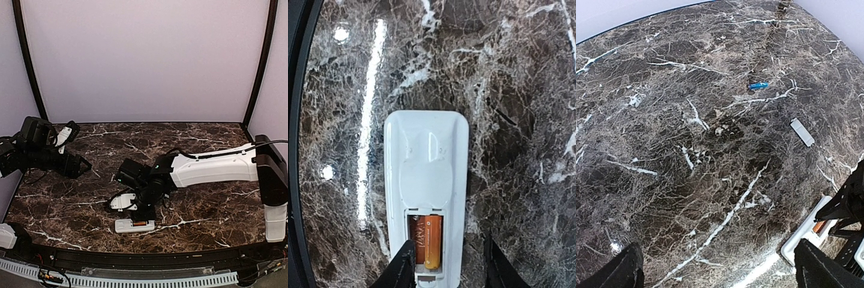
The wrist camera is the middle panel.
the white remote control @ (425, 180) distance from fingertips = 3.9cm
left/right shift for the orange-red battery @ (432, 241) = 1.1cm left
